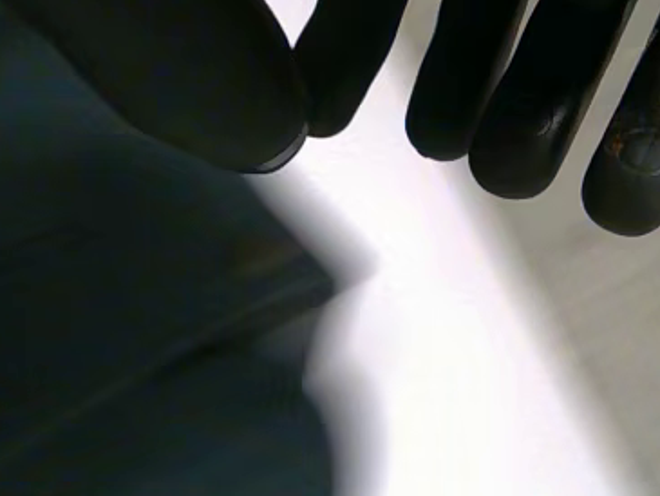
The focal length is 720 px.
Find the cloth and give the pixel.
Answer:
(20, 330)

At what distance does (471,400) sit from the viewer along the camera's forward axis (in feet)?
1.455

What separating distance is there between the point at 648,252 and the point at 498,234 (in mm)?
124

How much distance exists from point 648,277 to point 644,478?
16.9 cm

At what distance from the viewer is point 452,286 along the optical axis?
1.633 ft

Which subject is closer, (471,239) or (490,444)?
(490,444)

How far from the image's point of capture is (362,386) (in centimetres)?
37.6

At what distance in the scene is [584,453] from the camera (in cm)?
52.3

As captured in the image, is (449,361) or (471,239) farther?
(471,239)

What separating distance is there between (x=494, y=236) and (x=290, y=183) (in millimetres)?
247

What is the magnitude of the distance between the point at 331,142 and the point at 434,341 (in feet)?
0.477

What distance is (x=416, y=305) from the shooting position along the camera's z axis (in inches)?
17.78

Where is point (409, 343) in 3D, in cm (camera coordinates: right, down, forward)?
(4.8, 5.6, 42.6)

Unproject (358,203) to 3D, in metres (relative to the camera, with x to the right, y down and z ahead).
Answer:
(0.019, -0.029, 0.460)

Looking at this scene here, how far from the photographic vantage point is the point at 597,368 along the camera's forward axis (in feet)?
1.939

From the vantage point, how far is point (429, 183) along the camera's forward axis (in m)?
0.549

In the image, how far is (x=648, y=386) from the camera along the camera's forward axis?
56.7 centimetres
